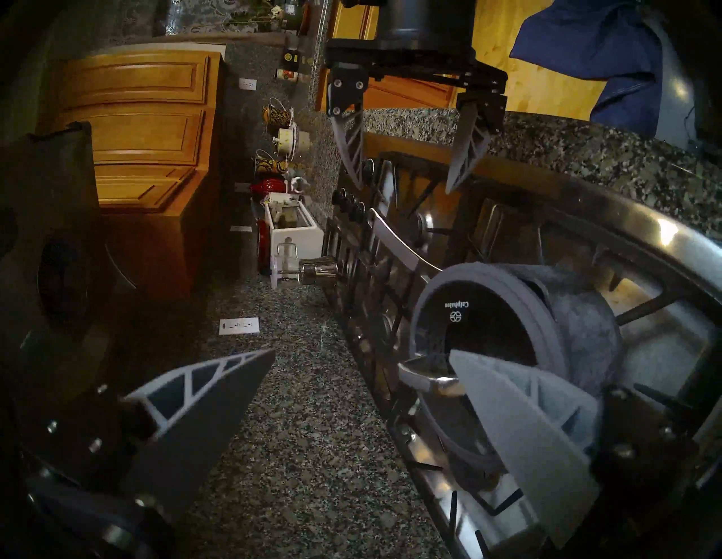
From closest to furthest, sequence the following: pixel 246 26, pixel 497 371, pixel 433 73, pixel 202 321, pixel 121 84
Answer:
pixel 497 371 < pixel 433 73 < pixel 202 321 < pixel 121 84 < pixel 246 26

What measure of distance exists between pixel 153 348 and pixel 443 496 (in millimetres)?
727

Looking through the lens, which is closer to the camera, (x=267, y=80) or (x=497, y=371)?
(x=497, y=371)

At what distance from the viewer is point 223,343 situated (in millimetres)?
715

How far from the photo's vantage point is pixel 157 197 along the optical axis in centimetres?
76.9

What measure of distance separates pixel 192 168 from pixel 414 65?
1389 millimetres

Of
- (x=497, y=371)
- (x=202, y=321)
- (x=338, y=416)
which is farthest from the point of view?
(x=202, y=321)

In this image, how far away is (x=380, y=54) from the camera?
172mm

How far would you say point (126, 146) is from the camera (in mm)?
1161

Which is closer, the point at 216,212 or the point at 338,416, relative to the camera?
the point at 338,416

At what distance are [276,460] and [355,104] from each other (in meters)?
0.58

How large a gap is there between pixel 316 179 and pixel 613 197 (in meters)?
1.05

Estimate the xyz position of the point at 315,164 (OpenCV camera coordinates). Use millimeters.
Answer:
(-186, -488, 1124)

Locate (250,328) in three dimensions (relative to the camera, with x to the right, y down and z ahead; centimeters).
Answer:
(-32.1, 14.2, 78.8)

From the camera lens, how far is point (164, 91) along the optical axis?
4.002 feet

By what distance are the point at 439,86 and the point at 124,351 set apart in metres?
1.85

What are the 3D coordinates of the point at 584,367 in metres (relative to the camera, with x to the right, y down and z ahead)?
(0.128, 0.050, 0.139)

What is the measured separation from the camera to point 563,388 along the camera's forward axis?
7.0cm

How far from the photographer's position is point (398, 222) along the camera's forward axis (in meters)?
0.50

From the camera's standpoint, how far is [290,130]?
1588 millimetres

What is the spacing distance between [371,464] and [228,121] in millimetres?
2059

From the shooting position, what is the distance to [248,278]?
102.1 centimetres

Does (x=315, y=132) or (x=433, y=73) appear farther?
(x=315, y=132)
